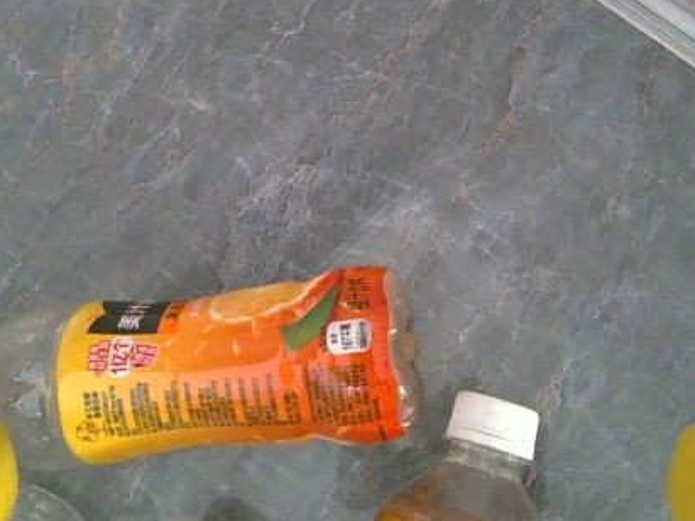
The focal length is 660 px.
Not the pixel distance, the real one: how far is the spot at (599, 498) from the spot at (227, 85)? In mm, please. Close to 246 mm.
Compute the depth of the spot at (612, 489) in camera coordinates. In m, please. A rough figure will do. The spot at (612, 489) sits about 0.26 m away.
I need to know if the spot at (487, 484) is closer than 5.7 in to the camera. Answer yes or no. No.
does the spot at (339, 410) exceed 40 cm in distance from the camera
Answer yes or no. No.
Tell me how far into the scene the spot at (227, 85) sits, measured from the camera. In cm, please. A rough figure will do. Maybe 32 cm.
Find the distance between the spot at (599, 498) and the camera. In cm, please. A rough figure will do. Looks like 26 cm.
